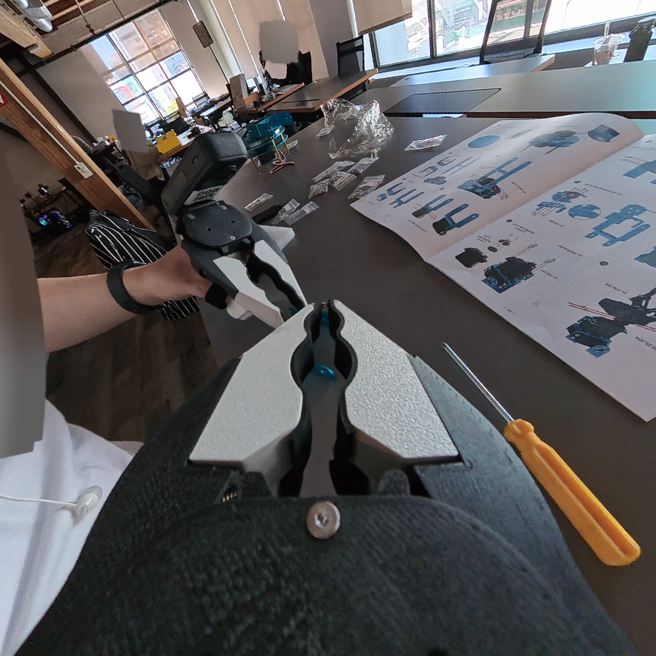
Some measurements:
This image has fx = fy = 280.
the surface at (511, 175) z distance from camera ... 326mm
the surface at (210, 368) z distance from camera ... 1910mm
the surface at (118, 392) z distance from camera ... 2129mm
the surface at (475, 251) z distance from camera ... 286mm
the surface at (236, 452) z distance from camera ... 65mm
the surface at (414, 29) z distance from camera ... 3618mm
